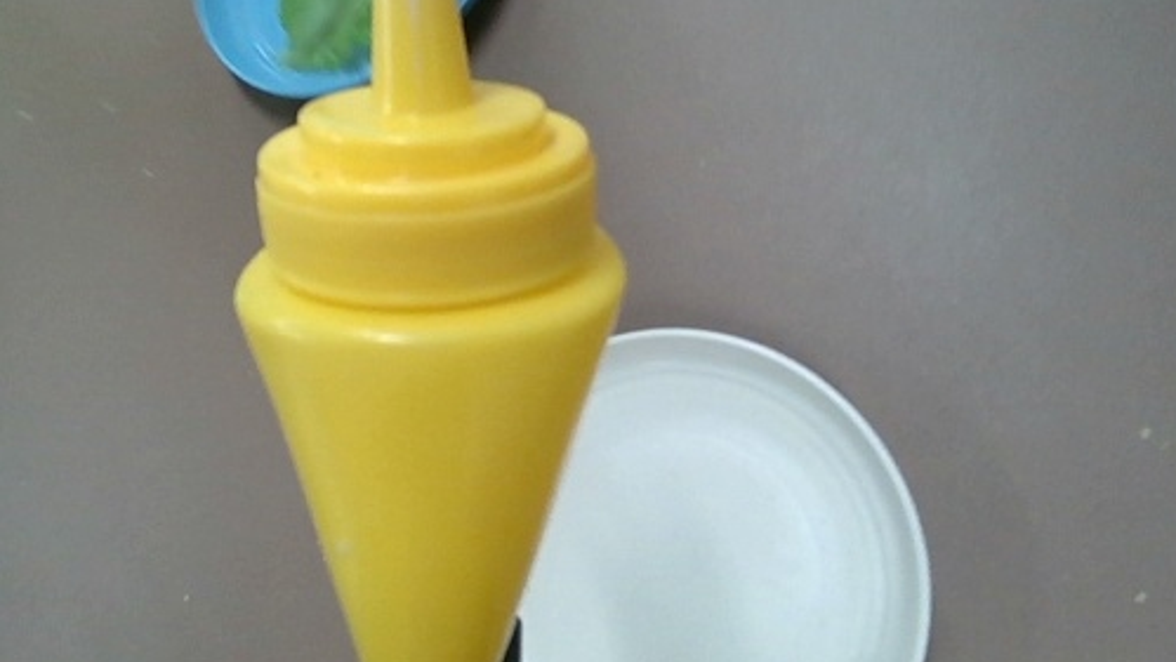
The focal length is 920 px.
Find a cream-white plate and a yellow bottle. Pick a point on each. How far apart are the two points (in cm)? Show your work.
Cream-white plate: pixel (729, 594), depth ≈ 36.5 cm
Yellow bottle: pixel (425, 300), depth ≈ 8.7 cm
Gap across the image ≈ 14.0 cm
Depth gap = 36.5 - 8.7 = 27.8 cm
Straight-line distance = √(gap across the image² + depth gap²) = √(14.0² + 27.8²) = 31.1 cm
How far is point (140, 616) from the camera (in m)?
0.482
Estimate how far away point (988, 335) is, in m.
0.350
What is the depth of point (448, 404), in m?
0.089
